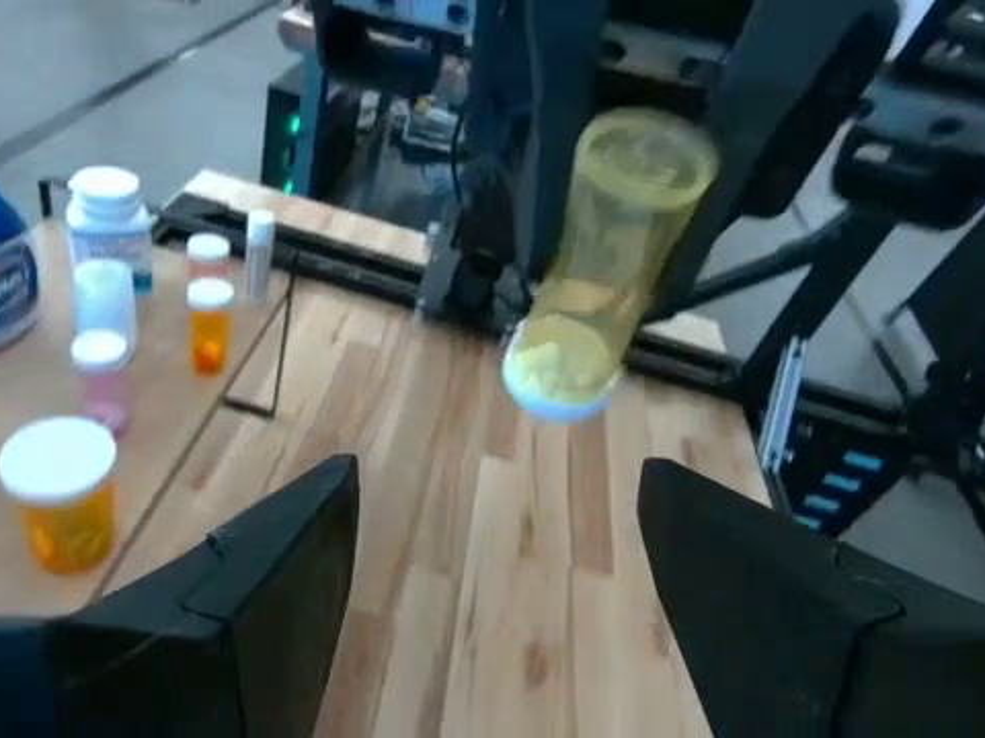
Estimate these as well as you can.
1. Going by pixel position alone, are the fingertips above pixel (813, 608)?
Yes
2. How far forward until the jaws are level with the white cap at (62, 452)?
6.5 inches
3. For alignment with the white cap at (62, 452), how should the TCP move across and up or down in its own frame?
Left by 7.2 inches, down by 3.0 inches
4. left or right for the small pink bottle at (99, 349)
Left
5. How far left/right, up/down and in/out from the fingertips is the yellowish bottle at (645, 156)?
Right by 1.1 inches, up by 2.0 inches, forward by 1.7 inches
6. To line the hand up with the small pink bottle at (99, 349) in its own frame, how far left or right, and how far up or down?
Left by 7.8 inches, down by 2.0 inches
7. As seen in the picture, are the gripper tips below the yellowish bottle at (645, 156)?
Yes
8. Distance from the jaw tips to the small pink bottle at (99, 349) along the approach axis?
9.3 inches
